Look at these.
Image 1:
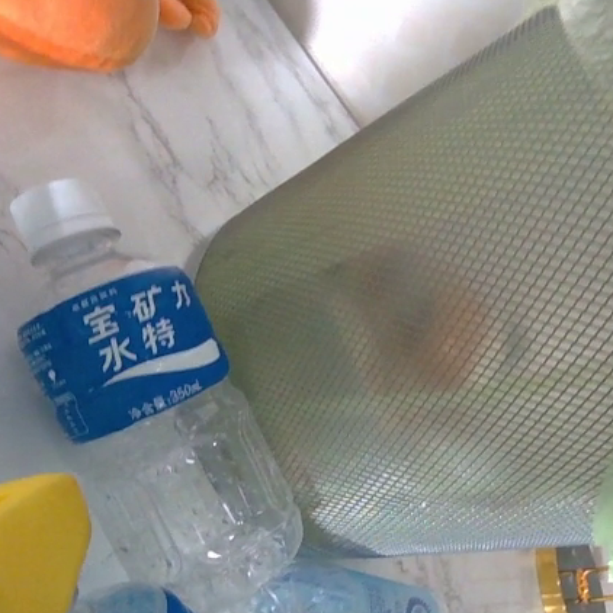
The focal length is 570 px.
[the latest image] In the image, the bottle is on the left.
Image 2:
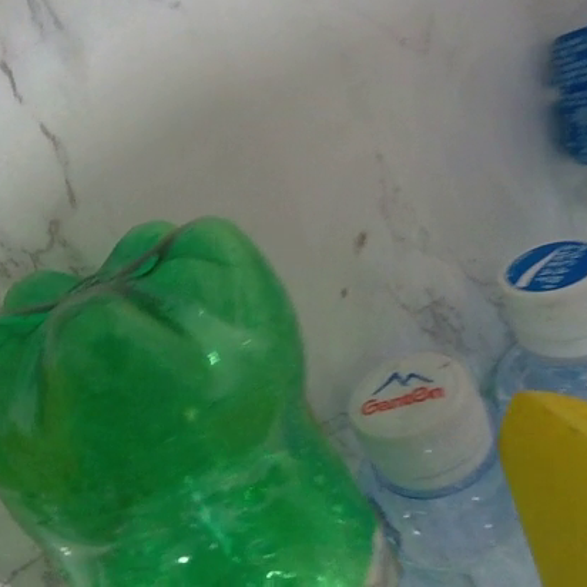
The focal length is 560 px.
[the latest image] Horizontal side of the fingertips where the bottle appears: right
